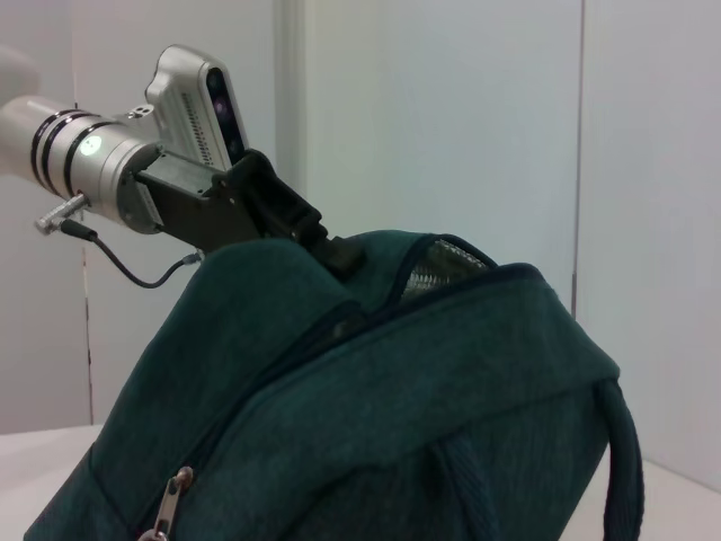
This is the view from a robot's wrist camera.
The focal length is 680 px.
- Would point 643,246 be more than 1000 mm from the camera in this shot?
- nope
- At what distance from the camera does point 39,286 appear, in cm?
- About 134.6 cm from the camera.
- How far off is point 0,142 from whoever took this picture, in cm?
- About 36.9 cm.
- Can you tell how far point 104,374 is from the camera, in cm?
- 138.5 cm from the camera.
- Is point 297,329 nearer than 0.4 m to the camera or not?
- yep
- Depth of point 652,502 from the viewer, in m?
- That's 0.500 m.
